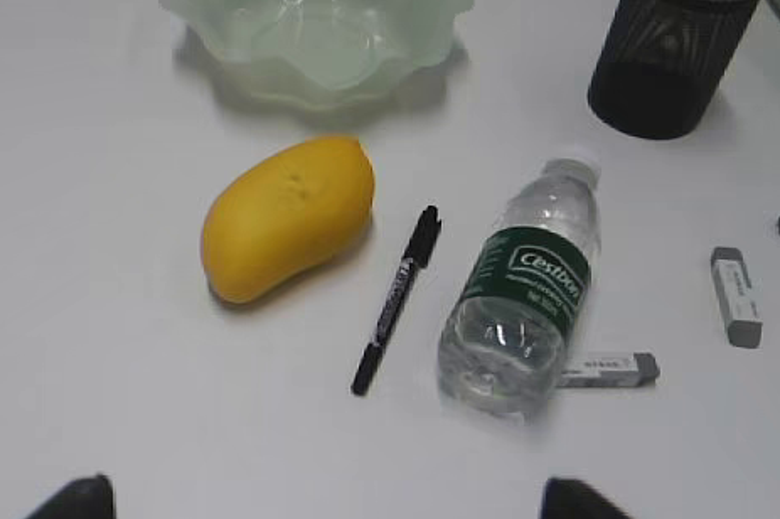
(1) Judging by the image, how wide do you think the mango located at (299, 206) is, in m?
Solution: 0.062 meters or so.
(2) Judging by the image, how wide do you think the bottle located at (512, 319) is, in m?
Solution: 0.054 meters or so.
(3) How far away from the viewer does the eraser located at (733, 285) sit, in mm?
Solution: Roughly 465 millimeters from the viewpoint.
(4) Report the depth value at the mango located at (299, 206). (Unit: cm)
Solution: Approximately 43.4 centimeters.
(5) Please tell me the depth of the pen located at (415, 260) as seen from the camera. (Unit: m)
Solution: Roughly 0.471 meters from the viewpoint.
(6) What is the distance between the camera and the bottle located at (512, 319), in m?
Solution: 0.389 meters.
